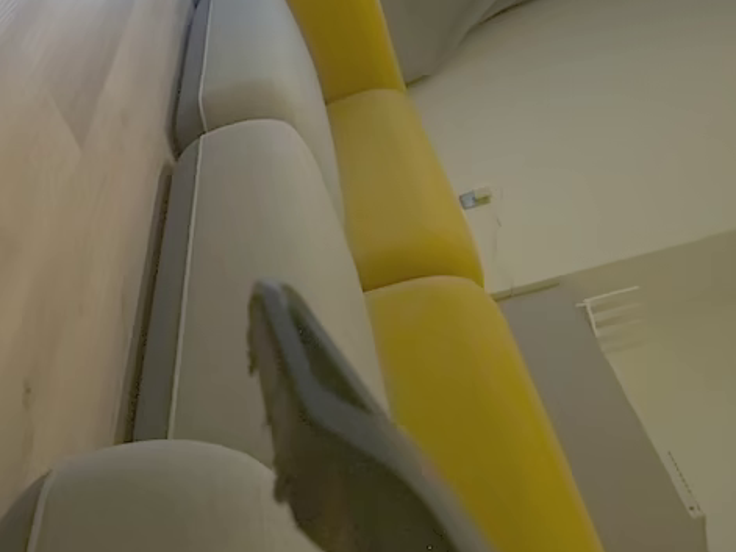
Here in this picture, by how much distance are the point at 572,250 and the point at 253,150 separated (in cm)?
125.4

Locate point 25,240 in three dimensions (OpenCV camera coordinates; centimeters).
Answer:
(-49.1, -4.9, 104.3)

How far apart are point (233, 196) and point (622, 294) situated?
146.1cm

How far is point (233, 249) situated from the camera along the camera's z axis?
4.703 feet

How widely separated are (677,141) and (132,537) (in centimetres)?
266.1

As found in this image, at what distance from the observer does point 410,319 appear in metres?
2.09

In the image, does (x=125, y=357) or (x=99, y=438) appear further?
(x=125, y=357)

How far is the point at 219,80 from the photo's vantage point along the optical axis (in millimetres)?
2035

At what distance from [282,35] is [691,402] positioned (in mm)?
1554

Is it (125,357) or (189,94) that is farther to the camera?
(189,94)

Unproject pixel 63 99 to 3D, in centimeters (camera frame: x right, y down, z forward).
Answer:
(-55.2, -32.9, 132.4)

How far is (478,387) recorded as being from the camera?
6.144 ft

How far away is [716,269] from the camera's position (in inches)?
103.94

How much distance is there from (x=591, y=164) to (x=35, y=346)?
7.660 feet

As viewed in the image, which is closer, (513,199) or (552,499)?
(552,499)

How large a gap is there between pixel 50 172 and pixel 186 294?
0.33 meters

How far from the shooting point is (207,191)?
1.64m

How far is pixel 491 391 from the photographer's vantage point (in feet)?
6.12

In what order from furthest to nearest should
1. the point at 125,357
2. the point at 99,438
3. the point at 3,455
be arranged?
the point at 125,357 → the point at 99,438 → the point at 3,455

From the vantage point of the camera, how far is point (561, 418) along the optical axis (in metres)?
2.13

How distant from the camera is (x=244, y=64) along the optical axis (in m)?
2.09

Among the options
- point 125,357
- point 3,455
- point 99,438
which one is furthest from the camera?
point 125,357

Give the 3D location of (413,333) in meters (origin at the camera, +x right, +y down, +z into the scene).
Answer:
(0.099, 0.141, 2.053)
